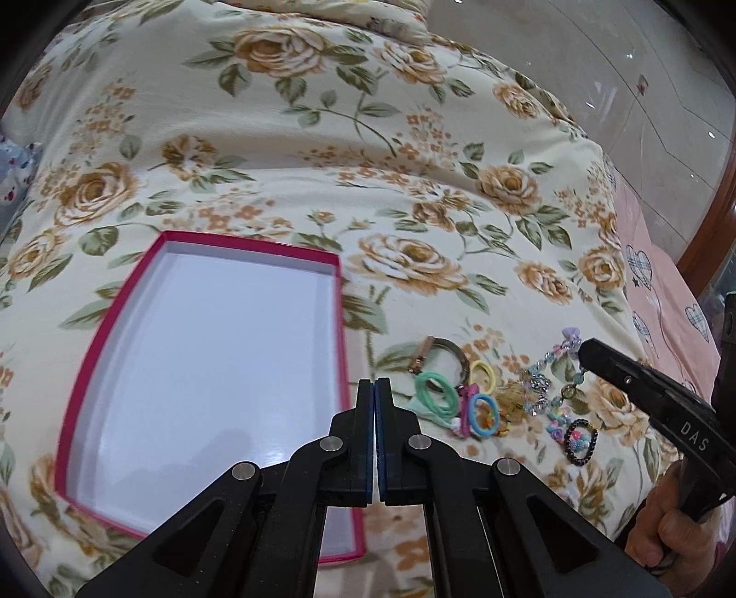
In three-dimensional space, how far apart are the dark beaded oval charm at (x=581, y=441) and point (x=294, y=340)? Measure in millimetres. Approximately 320 mm.
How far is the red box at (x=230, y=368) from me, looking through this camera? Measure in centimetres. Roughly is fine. 21 cm or so.
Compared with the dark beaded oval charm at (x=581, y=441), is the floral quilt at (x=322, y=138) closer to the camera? no
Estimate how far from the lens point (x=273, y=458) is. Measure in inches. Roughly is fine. 7 in from the camera.
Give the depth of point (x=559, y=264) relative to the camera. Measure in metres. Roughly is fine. It's roughly 0.56 m from the lens.
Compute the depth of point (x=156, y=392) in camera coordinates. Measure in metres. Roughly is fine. Approximately 0.17 m.
